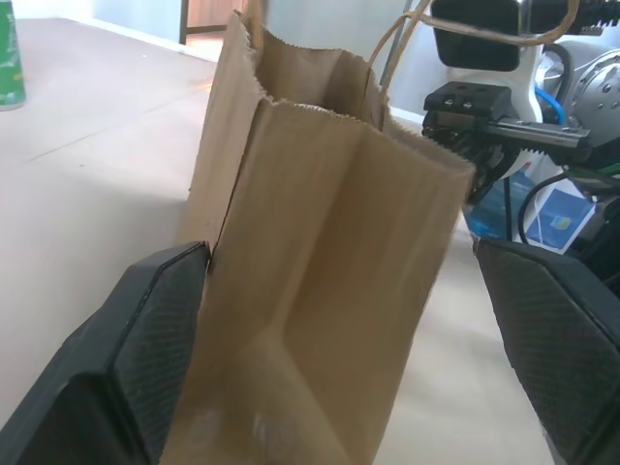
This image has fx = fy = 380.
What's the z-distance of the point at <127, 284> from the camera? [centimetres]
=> 7.0
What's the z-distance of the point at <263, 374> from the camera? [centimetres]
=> 12.5
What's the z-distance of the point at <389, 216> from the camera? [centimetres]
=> 10.9
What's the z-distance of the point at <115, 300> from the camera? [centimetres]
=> 6.6
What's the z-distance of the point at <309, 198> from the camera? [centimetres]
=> 10.9
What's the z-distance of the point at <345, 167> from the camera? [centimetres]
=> 10.8
